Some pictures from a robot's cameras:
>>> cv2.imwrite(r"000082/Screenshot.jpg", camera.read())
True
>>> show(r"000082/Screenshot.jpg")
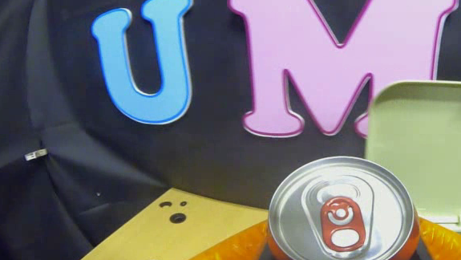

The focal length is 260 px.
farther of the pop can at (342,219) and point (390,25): Point (390,25).
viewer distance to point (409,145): 194 millimetres.
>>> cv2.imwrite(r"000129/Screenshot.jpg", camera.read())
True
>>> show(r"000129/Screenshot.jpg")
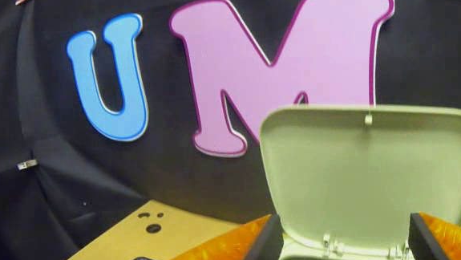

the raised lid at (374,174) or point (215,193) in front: The raised lid at (374,174).
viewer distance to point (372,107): 159 millimetres.
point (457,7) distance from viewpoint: 186 millimetres.
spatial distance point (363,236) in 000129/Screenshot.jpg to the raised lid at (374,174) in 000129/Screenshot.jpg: 87 millimetres.
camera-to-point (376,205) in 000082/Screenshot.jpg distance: 76 millimetres.
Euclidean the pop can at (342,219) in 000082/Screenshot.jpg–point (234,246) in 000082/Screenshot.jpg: 60 millimetres.
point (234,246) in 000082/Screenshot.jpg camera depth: 115 millimetres.
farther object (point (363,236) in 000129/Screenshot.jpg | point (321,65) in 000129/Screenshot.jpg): Point (321,65) in 000129/Screenshot.jpg.
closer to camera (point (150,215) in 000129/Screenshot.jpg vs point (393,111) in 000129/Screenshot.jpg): Point (393,111) in 000129/Screenshot.jpg.
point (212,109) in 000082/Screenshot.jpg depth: 508 millimetres.
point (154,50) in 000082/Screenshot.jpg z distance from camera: 490 millimetres.
